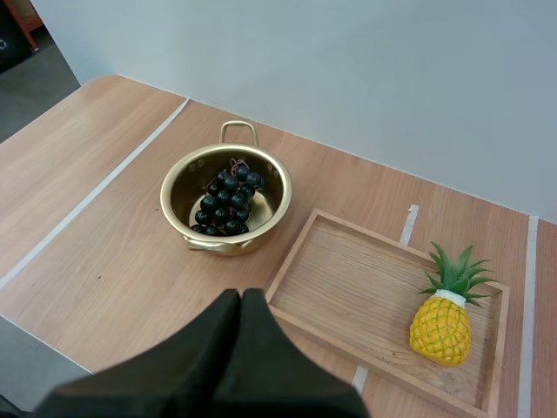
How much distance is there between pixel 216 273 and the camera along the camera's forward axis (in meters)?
0.44

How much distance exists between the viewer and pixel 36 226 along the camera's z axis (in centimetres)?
47.6

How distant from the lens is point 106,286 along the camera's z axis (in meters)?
0.43

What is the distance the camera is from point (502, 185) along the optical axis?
1.590 ft

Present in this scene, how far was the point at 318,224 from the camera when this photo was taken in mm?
475

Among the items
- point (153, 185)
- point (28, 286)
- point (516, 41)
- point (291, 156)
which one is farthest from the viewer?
point (291, 156)

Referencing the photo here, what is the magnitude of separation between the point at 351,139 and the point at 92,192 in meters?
0.41

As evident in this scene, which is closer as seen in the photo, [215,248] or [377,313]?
[215,248]

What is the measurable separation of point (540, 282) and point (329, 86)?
388 mm

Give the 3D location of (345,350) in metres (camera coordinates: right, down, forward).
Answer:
(0.069, 0.150, 0.365)

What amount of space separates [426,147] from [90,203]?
503 mm

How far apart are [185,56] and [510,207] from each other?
57.2 centimetres

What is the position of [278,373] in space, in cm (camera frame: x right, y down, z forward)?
(-0.1, 3.0, 6.2)

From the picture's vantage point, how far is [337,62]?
45.4 cm

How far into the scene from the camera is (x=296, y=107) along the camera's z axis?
0.55 meters

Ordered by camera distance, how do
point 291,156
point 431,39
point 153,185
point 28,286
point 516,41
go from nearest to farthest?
point 516,41 < point 431,39 < point 28,286 < point 153,185 < point 291,156

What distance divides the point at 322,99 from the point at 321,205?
162 millimetres

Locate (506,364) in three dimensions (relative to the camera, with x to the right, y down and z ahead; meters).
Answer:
(0.254, 0.173, 0.379)

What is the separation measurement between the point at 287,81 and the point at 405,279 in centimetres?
33.3

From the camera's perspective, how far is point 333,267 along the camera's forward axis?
438 millimetres

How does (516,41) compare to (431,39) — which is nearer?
(516,41)

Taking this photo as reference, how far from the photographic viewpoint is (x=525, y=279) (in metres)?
0.44

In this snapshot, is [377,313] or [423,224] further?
[423,224]
